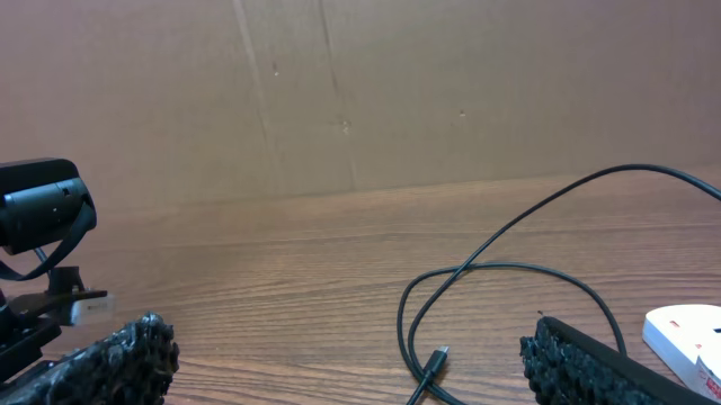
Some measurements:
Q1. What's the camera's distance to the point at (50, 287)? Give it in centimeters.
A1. The depth is 33.8 centimeters.

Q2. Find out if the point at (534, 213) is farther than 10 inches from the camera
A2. Yep.

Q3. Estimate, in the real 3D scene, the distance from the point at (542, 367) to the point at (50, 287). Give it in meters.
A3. About 0.417 meters apart.

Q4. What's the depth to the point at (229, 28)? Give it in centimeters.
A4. It's 59.7 centimeters away.

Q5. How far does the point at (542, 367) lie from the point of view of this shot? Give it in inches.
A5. Its depth is about 3.6 inches.

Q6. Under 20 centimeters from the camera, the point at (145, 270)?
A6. Nope.

